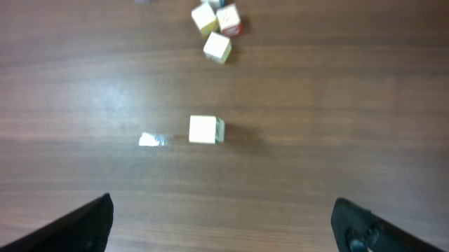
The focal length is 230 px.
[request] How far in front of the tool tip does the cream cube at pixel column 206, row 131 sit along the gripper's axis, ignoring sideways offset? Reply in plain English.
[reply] The fingertips would draw level with the cream cube at pixel column 206, row 131 after a forward move of 6.5in.
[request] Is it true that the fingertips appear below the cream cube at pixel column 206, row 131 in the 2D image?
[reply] Yes.
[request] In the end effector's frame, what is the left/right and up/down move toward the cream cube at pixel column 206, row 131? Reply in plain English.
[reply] In the gripper's frame, pointing the fingers straight at the cream cube at pixel column 206, row 131 calls for a shift of 0.8in left and 1.8in down.
